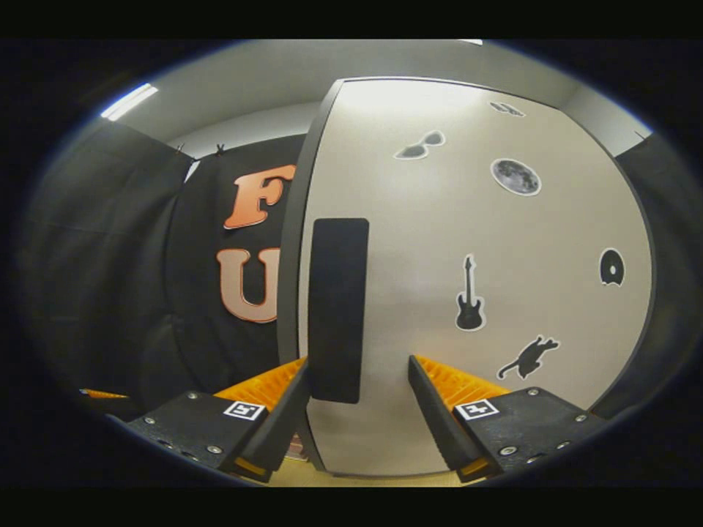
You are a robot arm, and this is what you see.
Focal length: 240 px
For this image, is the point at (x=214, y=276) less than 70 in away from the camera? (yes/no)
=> yes
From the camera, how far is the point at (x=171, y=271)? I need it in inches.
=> 30.4 in
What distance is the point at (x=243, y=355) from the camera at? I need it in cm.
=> 80.0 cm
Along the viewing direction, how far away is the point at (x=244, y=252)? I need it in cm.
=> 85.6 cm
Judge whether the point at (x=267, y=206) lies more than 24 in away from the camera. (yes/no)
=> yes
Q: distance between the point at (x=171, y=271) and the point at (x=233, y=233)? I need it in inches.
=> 13.5 in
